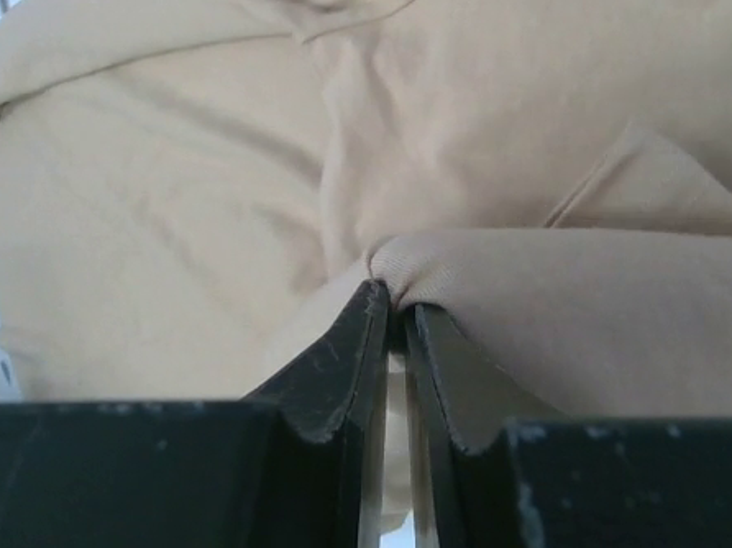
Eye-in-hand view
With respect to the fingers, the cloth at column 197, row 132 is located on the left.
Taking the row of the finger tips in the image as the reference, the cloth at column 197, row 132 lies above it.
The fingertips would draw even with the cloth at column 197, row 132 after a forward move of 6.0 in.
